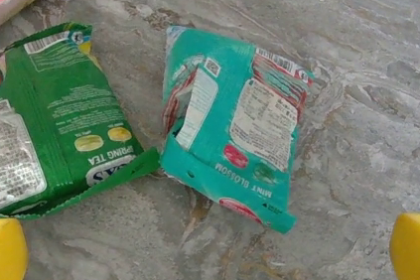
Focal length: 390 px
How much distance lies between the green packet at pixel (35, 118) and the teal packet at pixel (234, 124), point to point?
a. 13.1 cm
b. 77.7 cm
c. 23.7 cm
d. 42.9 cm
a. 13.1 cm
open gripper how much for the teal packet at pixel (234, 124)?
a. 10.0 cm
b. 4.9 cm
a. 10.0 cm
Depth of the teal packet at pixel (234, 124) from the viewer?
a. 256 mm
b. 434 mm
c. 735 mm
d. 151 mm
a. 256 mm
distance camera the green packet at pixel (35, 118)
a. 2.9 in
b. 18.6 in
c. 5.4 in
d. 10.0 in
d. 10.0 in
